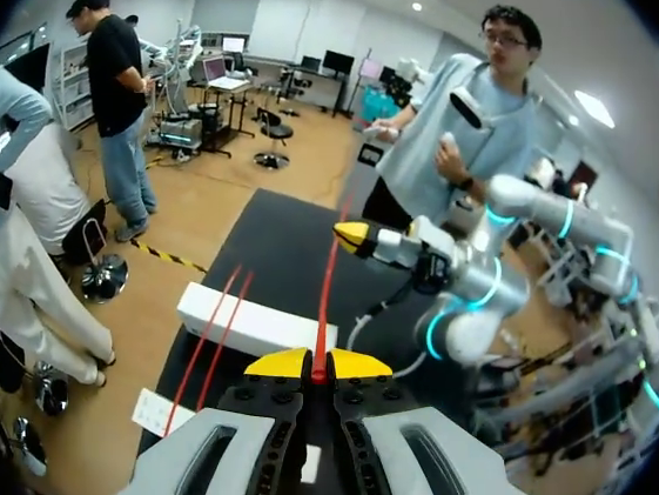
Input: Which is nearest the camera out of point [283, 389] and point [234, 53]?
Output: Point [283, 389].
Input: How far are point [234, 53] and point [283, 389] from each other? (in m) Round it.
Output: 4.5 m.
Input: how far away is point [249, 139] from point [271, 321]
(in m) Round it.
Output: 2.8 m.
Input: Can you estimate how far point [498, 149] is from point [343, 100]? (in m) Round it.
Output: 4.2 m.
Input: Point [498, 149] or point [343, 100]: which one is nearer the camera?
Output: Point [498, 149].
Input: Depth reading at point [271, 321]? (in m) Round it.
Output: 0.4 m.
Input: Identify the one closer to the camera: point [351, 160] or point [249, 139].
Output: Point [351, 160].
